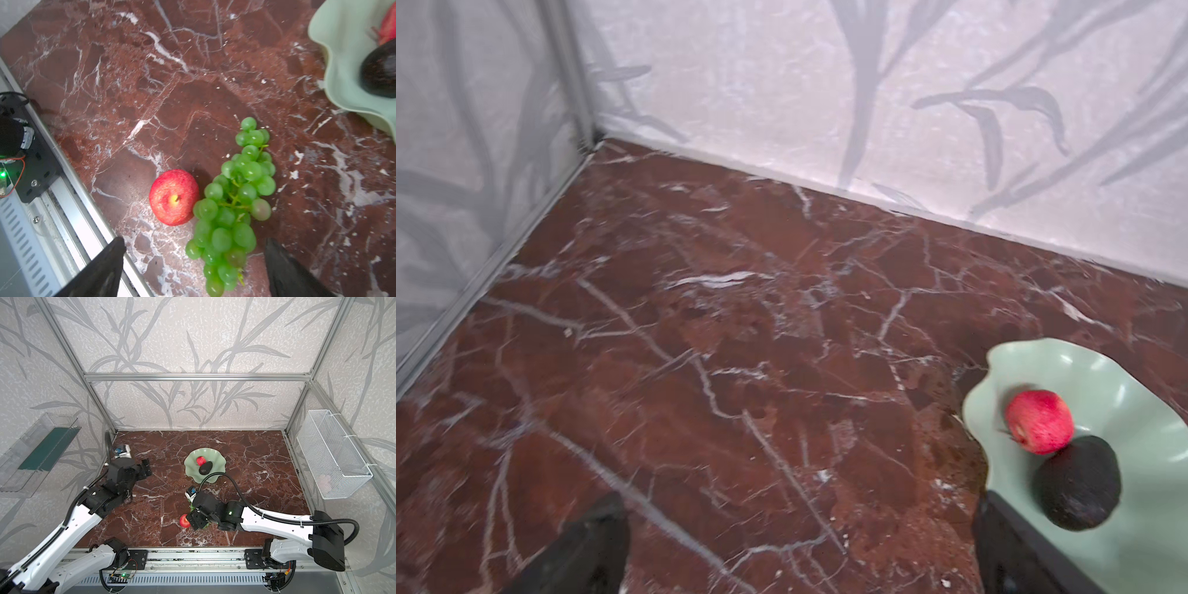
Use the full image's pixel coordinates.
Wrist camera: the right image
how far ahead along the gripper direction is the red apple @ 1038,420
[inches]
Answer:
8.1 in
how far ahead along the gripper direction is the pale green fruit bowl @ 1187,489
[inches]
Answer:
6.8 in
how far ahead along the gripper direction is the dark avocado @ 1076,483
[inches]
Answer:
6.4 in
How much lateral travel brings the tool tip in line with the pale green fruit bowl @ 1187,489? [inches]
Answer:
13.8 in right
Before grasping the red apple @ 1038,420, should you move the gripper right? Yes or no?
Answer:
yes
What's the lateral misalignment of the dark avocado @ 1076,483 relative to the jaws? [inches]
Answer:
9.3 in right
